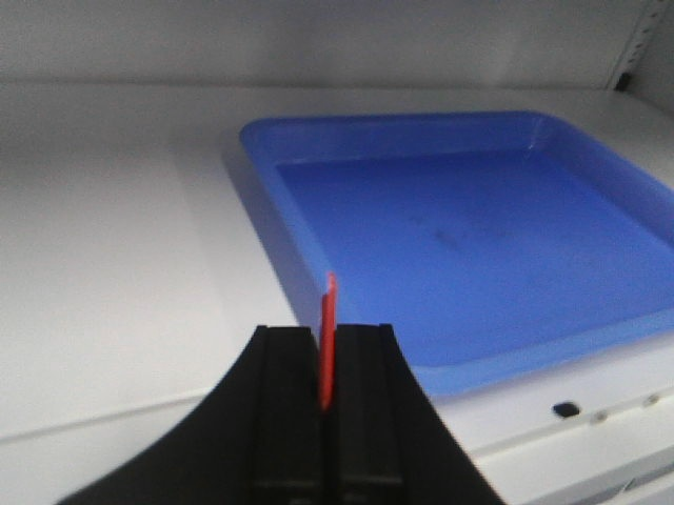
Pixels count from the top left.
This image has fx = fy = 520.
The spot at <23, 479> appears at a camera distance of 20.0 cm.
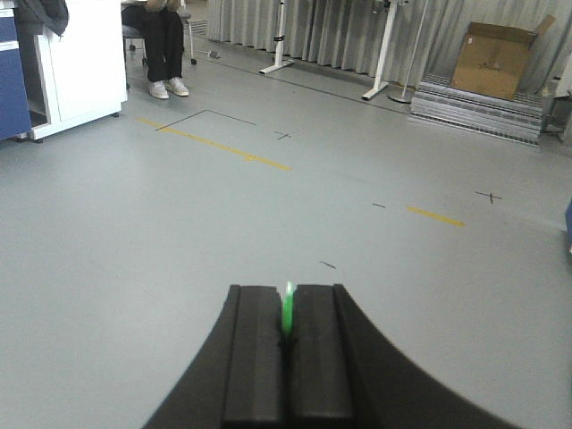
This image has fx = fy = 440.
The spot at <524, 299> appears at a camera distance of 174.3 cm.
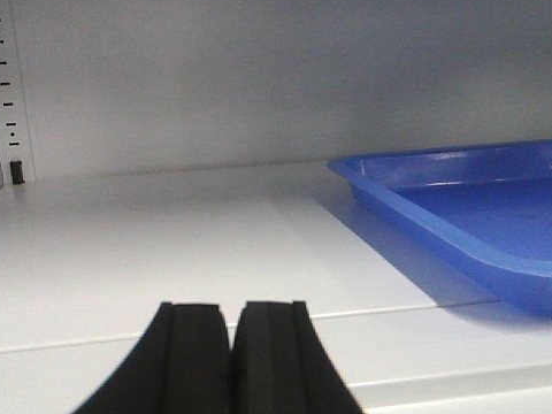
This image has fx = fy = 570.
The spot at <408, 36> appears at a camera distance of 61.5 cm.
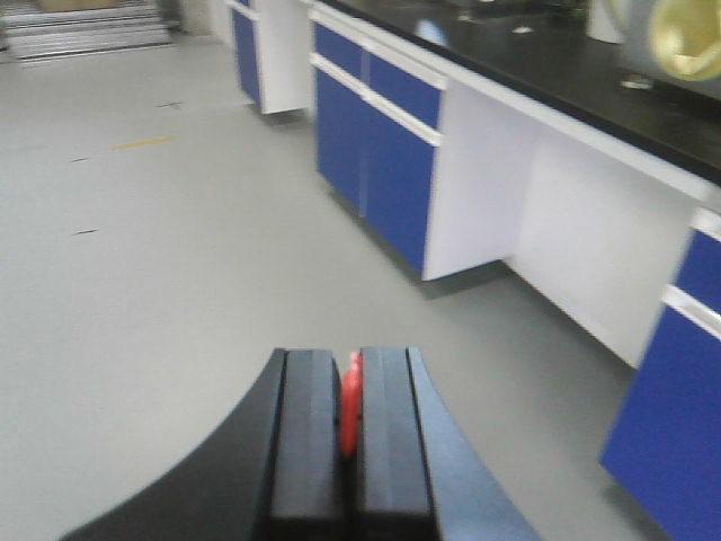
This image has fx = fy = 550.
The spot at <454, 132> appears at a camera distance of 137.2 cm.
